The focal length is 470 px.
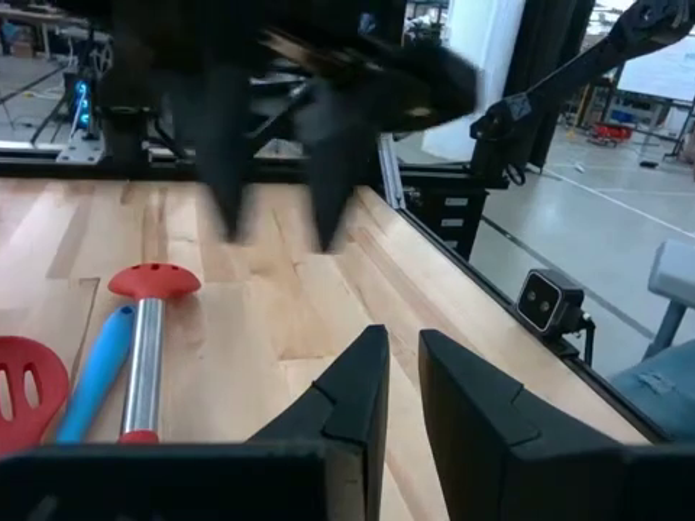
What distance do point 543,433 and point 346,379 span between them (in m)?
0.031

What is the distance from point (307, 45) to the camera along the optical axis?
182mm

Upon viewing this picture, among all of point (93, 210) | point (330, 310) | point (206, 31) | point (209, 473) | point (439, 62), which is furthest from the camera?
point (93, 210)

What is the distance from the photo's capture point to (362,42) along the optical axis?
189mm

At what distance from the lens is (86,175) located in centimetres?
63.0

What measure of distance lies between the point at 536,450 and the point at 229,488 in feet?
0.122

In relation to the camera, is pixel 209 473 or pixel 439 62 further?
pixel 439 62

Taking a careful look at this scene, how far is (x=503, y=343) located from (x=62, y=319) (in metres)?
0.351

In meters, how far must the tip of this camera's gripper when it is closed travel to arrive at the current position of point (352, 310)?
0.310

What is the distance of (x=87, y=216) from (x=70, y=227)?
0.035 meters

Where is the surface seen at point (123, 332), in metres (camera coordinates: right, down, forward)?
(-0.155, 0.050, 0.329)

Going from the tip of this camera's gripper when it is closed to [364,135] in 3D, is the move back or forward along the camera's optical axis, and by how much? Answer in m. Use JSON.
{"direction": "forward", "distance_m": 0.084}

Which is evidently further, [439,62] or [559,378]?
[559,378]

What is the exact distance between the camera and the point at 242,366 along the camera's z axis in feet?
1.083

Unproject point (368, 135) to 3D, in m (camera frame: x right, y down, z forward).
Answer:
(0.009, -0.051, 0.193)

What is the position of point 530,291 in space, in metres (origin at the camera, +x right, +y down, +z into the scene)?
(0.165, 0.028, 0.416)

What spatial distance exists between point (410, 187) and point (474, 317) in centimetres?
38.9

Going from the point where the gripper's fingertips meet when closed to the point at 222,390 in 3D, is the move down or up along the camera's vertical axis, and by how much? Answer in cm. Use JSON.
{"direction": "down", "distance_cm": 6.4}

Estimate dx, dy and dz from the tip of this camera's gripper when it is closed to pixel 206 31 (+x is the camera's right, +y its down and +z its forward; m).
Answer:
(-0.061, -0.097, 0.049)

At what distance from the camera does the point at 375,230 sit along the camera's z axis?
23.41 inches

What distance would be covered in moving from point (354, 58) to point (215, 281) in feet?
0.941

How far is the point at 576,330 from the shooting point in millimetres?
392

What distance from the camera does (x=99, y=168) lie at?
2.075 ft

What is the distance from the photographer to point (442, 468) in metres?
0.086

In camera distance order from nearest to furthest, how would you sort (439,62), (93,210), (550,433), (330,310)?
(550,433), (439,62), (330,310), (93,210)

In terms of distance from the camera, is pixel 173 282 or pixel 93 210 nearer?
pixel 173 282

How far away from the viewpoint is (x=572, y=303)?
386 millimetres
